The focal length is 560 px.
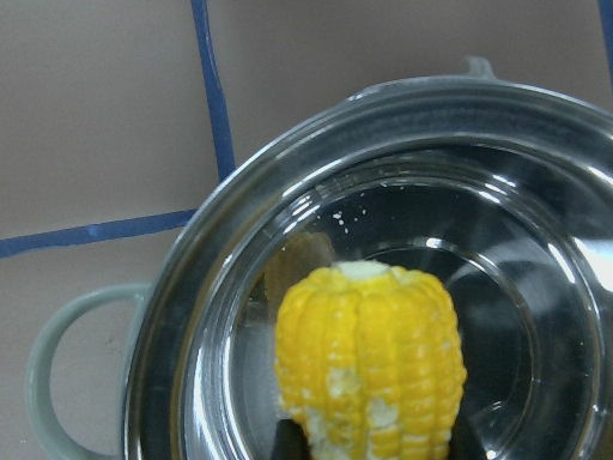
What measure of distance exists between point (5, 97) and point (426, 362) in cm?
28.4

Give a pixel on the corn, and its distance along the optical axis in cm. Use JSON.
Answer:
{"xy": [368, 382], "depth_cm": 14.2}

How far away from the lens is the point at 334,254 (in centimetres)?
27.7

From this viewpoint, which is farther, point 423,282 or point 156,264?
point 156,264

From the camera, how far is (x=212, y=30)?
321 mm

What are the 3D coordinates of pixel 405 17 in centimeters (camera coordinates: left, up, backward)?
(-5.7, 12.3, -32.5)

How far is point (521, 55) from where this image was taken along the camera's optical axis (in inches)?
12.88

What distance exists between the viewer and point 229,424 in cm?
26.2

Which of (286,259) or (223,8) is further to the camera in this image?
(223,8)

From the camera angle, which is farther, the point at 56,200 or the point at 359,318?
the point at 56,200

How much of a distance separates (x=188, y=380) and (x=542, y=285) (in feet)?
0.585

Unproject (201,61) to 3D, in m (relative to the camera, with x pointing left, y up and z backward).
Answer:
(0.059, 0.095, -0.321)

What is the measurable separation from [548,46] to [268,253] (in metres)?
0.217

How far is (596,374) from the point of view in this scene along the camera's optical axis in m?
0.258

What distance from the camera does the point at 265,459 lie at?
26.4cm

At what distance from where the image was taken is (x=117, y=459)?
7.64 inches

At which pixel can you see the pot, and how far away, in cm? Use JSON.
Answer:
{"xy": [169, 349], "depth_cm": 19.2}

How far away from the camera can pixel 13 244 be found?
31.5 centimetres

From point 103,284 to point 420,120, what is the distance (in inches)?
8.18
